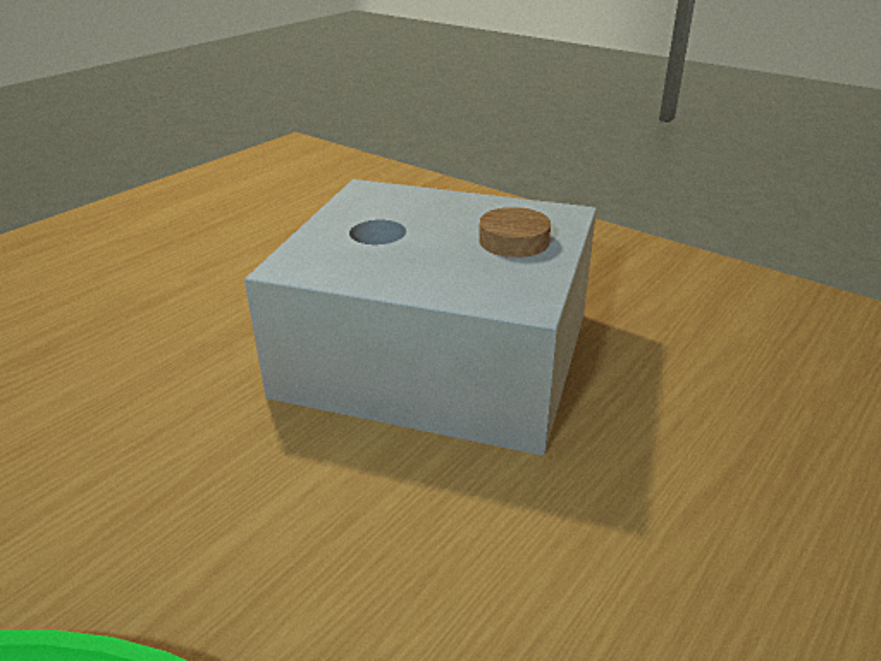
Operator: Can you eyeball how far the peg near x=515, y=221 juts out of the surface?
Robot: 1.0 cm
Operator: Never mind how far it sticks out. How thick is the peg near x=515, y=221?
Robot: 3.2 cm
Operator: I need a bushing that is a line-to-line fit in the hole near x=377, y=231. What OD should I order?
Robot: 2.7 cm
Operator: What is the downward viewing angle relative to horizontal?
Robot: 34°
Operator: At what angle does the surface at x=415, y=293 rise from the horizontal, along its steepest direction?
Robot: 0°
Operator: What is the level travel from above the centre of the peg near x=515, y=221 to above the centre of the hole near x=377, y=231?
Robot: 6.4 cm
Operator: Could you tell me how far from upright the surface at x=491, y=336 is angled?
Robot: 0°
